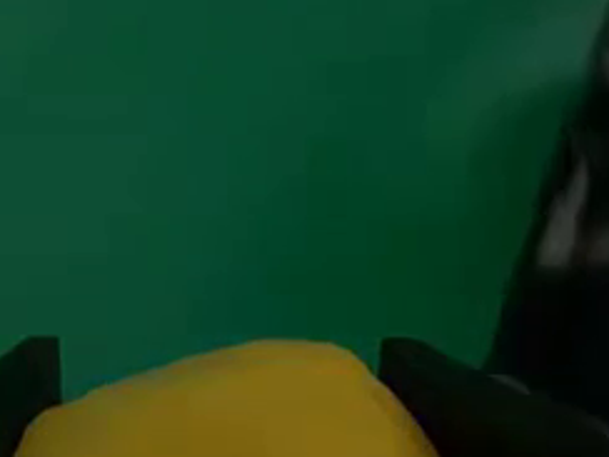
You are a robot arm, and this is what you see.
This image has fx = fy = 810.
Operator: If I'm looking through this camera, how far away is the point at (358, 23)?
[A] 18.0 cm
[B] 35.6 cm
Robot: [B] 35.6 cm
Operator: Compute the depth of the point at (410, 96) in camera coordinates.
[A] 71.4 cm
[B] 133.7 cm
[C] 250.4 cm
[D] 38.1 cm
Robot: [D] 38.1 cm
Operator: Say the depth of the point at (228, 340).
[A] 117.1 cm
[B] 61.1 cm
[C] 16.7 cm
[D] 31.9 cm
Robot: [D] 31.9 cm
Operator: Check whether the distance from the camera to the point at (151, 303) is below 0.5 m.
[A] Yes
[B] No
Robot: [A] Yes
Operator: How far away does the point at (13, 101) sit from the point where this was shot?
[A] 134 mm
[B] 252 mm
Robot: [B] 252 mm
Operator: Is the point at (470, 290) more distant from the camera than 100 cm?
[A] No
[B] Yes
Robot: [A] No
